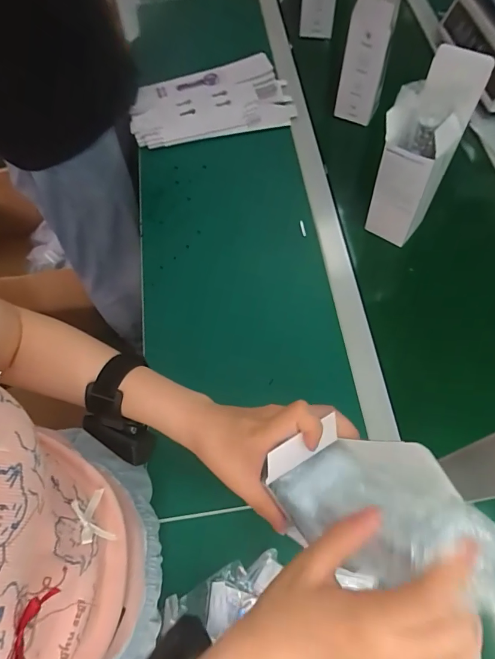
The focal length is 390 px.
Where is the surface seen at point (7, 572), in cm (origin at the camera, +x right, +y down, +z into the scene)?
(-11.2, 11.5, 17.9)

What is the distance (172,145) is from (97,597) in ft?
2.45

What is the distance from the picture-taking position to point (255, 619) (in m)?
0.20

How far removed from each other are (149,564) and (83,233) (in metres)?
0.70

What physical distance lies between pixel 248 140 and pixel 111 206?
0.975ft

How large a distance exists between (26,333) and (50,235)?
4.596ft

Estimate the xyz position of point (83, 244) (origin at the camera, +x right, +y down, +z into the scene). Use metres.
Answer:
(-0.350, -0.175, 0.888)

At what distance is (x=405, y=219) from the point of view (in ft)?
2.02

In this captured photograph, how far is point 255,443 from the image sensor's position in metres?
0.28

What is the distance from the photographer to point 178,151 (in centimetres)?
79.1

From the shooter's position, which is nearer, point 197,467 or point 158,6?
point 197,467

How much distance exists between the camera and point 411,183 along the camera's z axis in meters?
0.57

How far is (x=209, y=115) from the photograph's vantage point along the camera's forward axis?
0.81m

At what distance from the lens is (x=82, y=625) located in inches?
9.92

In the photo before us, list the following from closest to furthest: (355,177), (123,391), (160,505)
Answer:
(123,391) → (160,505) → (355,177)

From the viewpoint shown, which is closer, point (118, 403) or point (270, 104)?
point (118, 403)

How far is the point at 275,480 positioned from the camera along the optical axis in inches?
10.94

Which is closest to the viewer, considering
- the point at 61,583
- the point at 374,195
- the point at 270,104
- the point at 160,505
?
the point at 61,583

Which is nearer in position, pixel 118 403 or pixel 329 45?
pixel 118 403

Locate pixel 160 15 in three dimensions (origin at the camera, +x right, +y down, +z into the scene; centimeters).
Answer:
(-20.2, -74.0, 103.7)

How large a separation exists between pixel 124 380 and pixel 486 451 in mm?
282

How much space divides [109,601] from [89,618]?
0.074 ft

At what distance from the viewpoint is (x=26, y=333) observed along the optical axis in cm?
32.6
